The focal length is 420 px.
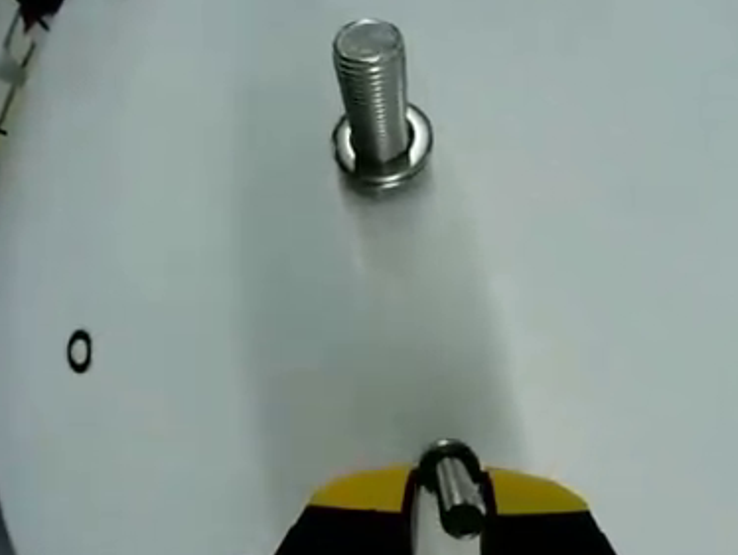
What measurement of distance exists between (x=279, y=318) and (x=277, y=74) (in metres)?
0.114

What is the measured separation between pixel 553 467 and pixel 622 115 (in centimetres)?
15.2

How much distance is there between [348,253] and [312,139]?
0.053 m

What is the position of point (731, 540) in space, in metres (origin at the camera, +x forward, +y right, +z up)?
(0.099, 0.147, -0.113)

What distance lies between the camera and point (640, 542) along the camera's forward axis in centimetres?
10.8

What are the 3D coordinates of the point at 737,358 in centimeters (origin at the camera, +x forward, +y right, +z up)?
(12.0, 14.9, -3.3)

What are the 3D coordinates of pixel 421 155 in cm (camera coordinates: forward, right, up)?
(14.1, 1.7, 4.3)

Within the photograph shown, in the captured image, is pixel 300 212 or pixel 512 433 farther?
pixel 300 212

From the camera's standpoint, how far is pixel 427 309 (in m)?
0.141

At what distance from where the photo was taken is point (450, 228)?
5.81 inches

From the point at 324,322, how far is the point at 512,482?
0.267 feet

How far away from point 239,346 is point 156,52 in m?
0.180

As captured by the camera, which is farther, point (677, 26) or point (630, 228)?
point (677, 26)

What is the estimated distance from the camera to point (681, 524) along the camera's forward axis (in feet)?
0.350

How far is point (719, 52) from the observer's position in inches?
6.33

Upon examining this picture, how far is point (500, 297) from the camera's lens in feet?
0.457

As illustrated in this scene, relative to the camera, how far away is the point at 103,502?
0.445ft

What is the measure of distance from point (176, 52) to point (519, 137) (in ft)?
0.616

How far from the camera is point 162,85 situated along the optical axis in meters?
0.186

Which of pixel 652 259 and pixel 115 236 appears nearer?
pixel 652 259

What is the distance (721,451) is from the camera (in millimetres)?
111
